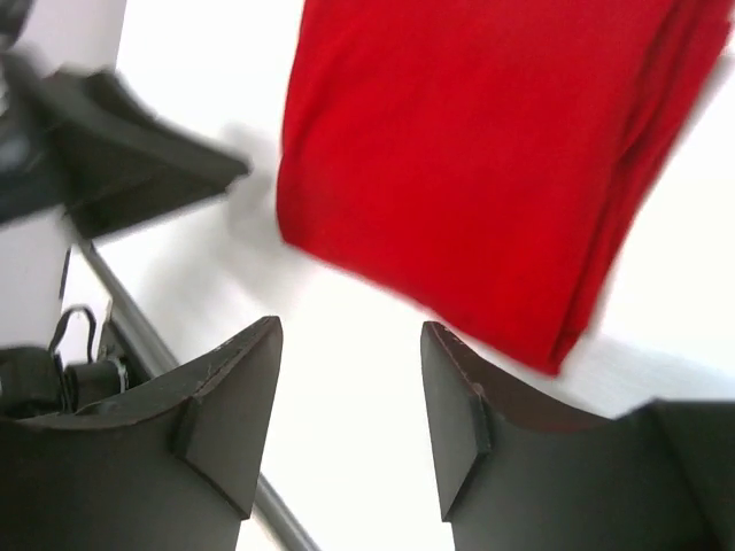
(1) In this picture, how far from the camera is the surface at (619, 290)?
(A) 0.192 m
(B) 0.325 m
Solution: A
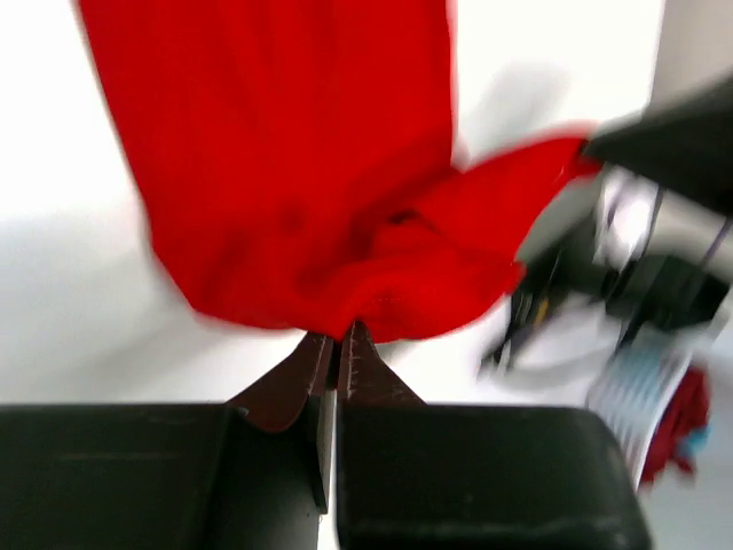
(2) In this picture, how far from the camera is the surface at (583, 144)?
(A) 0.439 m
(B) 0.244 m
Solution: B
